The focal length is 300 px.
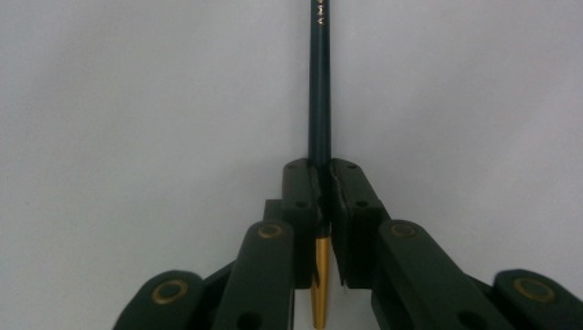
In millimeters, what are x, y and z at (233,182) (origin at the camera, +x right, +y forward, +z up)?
(-22, 112, -6)

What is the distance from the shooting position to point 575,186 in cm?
11.7

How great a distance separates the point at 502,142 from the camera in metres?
0.115

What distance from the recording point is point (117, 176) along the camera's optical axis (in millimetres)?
111

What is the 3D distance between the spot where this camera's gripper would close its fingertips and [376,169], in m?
0.023

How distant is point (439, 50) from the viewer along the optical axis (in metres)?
0.111

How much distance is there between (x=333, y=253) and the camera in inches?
3.79

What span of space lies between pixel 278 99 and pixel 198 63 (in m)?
0.032

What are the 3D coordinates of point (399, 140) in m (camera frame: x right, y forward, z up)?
(0.041, 0.113, 0.009)

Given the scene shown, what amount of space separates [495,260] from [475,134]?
51 millimetres

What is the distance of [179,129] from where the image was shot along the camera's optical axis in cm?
11.0

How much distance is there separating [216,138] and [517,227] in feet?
0.403

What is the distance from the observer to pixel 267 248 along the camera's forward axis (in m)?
0.063

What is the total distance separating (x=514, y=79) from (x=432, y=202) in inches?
2.23

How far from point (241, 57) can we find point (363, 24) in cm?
4.7

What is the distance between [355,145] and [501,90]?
60mm

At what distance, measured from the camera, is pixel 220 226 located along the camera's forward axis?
11.3cm

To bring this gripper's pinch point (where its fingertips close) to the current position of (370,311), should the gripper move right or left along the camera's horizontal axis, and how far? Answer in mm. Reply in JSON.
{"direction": "right", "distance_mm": 21}

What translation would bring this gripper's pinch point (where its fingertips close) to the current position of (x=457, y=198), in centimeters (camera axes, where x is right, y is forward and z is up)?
(5.5, 0.2, -0.6)

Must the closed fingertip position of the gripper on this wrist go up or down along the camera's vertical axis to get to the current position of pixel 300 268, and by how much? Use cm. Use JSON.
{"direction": "down", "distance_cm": 1.9}

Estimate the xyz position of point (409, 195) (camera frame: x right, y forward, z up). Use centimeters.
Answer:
(4.5, 11.5, -1.2)

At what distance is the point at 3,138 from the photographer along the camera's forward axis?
109 millimetres
